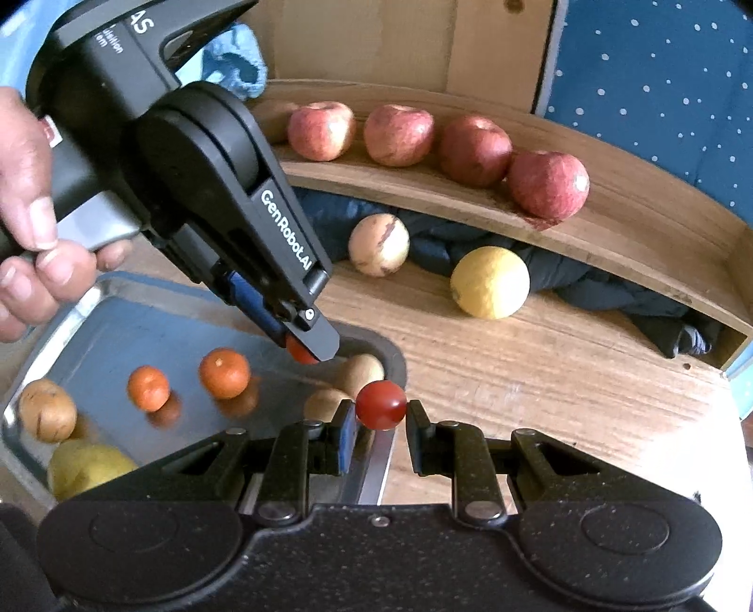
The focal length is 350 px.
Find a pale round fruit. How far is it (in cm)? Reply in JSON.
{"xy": [379, 245], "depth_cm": 27.0}
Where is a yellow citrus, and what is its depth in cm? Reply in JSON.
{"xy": [490, 283], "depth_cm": 24.2}
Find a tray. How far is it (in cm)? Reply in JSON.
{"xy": [118, 330], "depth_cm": 23.7}
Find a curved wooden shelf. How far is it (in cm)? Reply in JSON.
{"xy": [636, 221], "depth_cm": 28.8}
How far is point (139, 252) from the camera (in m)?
0.310
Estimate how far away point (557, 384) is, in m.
0.238
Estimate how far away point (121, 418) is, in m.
0.189
